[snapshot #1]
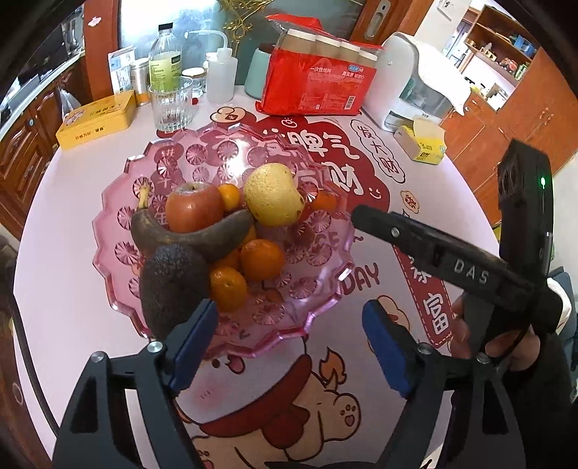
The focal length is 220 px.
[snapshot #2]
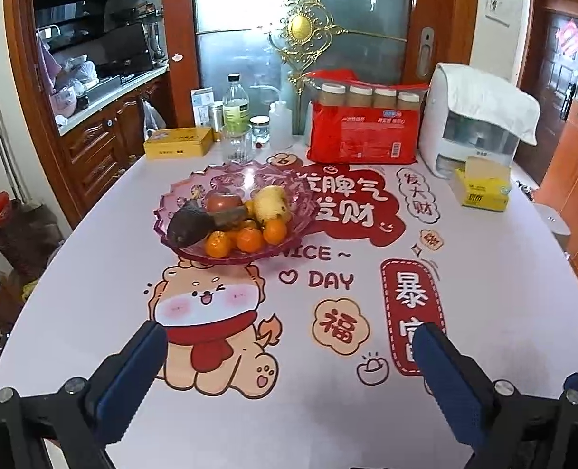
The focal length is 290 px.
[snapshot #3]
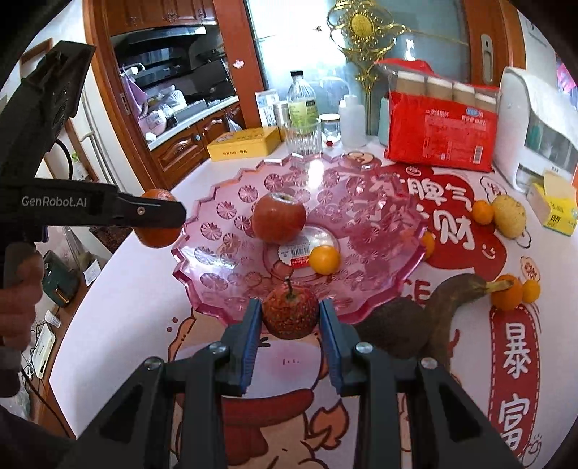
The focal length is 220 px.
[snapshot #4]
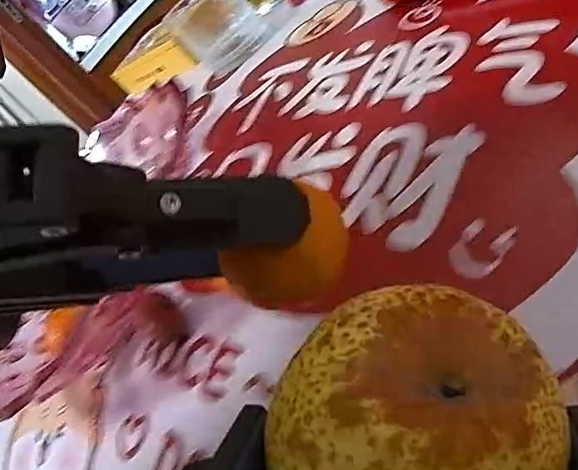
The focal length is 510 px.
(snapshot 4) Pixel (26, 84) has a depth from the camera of 133.8cm.
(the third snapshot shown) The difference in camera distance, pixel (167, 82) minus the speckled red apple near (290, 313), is 123.9cm.
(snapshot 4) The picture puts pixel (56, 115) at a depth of 143.1cm.
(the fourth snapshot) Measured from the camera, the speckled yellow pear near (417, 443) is 7.5cm away.
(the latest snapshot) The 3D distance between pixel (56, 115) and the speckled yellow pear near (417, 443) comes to 160.1cm.
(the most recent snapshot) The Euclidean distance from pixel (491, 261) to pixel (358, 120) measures 14.8cm.
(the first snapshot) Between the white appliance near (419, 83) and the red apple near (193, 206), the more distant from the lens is the white appliance.
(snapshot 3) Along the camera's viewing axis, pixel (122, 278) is 30.6cm out.
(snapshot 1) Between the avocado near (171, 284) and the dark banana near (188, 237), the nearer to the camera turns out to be the avocado.
